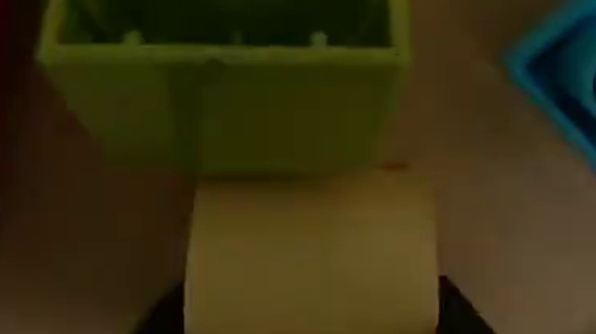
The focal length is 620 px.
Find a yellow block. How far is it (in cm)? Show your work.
Pixel: (311, 260)
Edges: (184, 316), (438, 316)
Size in pixels = 438 − 184 = 254 px
Actual size ≈ 3.0 cm
Distance = focal length × actual size ÷ size in pixels = 620 × 3.0 ÷ 254 = 7.3 cm
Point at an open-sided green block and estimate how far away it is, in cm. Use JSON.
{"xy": [224, 87], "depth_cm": 5.4}
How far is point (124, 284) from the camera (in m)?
0.094
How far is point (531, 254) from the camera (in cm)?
9.4
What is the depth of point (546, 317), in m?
0.097
